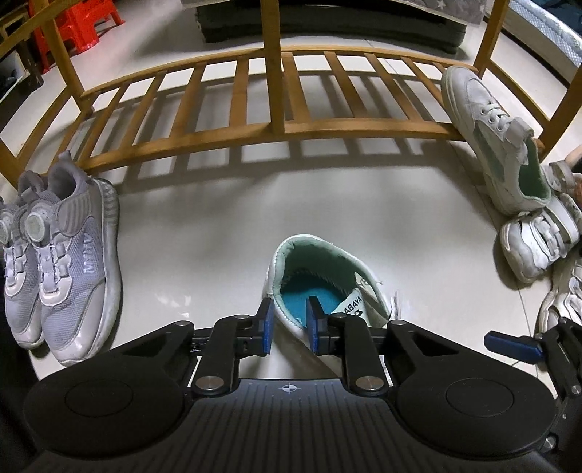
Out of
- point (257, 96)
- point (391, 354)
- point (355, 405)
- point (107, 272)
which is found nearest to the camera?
point (355, 405)

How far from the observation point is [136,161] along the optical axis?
0.805 ft

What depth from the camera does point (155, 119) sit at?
1.136 feet

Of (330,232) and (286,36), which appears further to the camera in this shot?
(286,36)

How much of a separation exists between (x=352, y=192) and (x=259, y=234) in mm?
104

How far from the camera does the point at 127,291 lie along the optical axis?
221 millimetres

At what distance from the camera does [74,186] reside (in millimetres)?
205

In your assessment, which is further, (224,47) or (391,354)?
(224,47)

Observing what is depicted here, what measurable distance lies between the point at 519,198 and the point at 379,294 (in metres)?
0.213

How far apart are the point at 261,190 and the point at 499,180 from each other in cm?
26.2

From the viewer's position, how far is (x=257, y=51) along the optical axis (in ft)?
1.142

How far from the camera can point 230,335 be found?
0.087m

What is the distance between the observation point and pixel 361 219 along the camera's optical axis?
25.6 centimetres

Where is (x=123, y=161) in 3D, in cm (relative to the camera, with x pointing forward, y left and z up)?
(24.3, 17.9, 8.0)

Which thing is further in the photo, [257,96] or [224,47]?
[224,47]

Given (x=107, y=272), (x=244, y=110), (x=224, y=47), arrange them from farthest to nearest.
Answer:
(x=224, y=47), (x=244, y=110), (x=107, y=272)

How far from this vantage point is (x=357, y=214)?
25.9 cm

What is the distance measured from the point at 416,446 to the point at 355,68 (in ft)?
1.681

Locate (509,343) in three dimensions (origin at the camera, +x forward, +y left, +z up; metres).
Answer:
(0.136, -0.158, -0.076)

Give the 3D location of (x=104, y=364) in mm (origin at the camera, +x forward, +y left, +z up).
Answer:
(58, 54, -37)

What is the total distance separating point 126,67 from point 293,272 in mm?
671

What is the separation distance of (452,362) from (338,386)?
0.112ft

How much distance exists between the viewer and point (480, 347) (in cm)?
19.1
